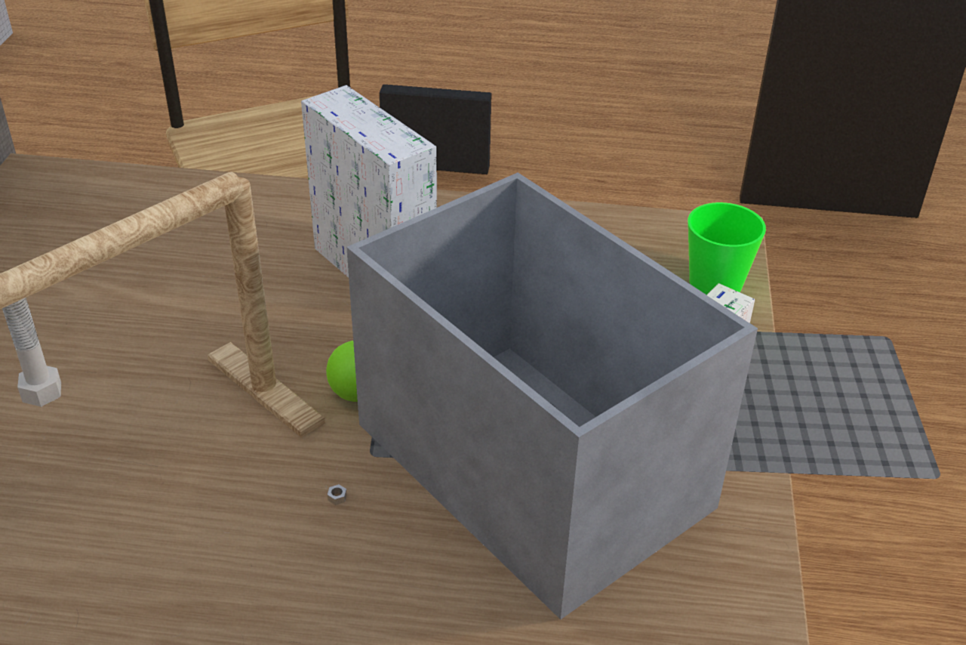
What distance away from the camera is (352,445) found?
1128 millimetres

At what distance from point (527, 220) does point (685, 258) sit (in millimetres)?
330

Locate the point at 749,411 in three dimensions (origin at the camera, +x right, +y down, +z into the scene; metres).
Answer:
(0.274, 0.092, 1.175)

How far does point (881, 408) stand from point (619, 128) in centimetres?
232.9

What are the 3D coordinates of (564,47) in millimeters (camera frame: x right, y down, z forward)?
(271, -915, 3814)

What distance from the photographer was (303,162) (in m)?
2.371

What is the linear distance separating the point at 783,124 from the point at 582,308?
2022 millimetres

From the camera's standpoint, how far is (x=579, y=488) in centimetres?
87.5

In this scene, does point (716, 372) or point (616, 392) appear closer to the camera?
point (716, 372)

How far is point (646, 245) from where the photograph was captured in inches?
55.01

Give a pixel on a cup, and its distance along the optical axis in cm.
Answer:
(721, 257), 126.9 cm

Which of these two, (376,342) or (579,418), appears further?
(579,418)

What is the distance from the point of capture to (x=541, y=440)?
0.878 m

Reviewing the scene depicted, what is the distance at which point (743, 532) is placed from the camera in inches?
41.44

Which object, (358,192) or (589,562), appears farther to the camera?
(358,192)

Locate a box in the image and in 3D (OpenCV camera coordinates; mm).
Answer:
(362, 171), at (-127, -159, 1204)

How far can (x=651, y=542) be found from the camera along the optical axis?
39.99 inches

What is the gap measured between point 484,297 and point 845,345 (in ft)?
1.350

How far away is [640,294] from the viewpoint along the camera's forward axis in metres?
1.024
